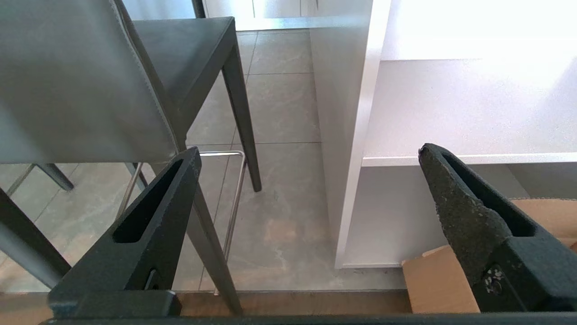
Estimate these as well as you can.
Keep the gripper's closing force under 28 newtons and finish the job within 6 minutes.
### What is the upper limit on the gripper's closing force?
28 newtons

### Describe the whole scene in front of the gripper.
Two black gripper fingers frame a view of a tiled floor. Grey chairs with slanted legs stand on the left, and a white shelving unit is on the right. A brown cardboard box sits at the lower right.

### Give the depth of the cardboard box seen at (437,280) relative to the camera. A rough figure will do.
approx. 56 cm

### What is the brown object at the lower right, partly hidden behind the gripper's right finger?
A cardboard box

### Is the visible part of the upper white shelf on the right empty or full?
Empty

